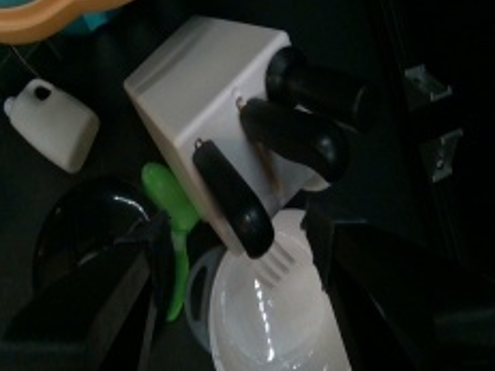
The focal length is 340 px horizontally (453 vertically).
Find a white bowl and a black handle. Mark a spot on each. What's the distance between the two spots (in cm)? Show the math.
White bowl: at (279, 352), depth ≈ 28.3 cm
Black handle: at (245, 211), depth ≈ 12.3 cm
Offset across the image ≈ 10.8 cm
Depth offset = 28.3 - 12.3 = 16.0 cm
Distance = sqrt(offset across the image^2 + depth offset^2) = sqrt(10.8^2 + 16.0^2) = 19.3 cm
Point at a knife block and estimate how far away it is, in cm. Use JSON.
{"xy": [189, 91], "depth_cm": 18.5}
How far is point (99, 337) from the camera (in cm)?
7.7
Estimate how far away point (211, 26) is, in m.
0.238
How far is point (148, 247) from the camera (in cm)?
11.4
